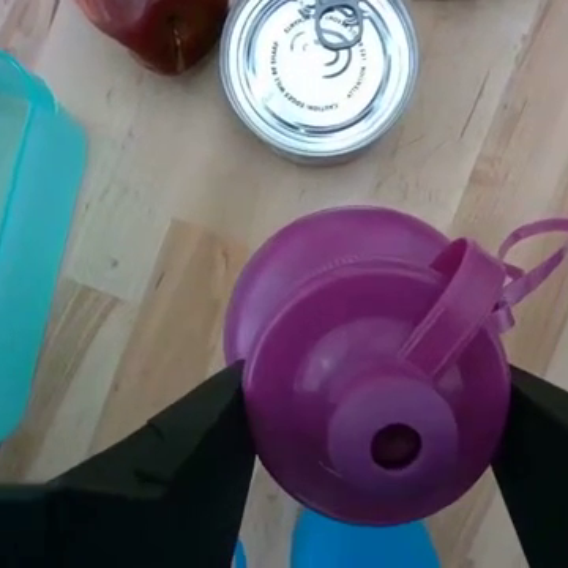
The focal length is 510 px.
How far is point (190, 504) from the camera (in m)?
0.06
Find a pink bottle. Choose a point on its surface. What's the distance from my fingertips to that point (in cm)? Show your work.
Where the fingertips would meet: at (373, 377), depth ≈ 11.0 cm
Pink bottle: at (368, 379), depth ≈ 7.4 cm
Forward = object depth - fingertip depth = 7.4 - 11.0 = -3.6 cm
Right of the fingertips ≈ -0.4 cm
Down from the fingertips ≈ -0.6 cm
Total distance = sqrt(forward^2 + right^2 + down^2) = sqrt((-3.6)^2 + (-0.4)^2 + (-0.6)^2) = 3.7 cm
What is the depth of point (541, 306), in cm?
26.8
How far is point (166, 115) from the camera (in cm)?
25.3
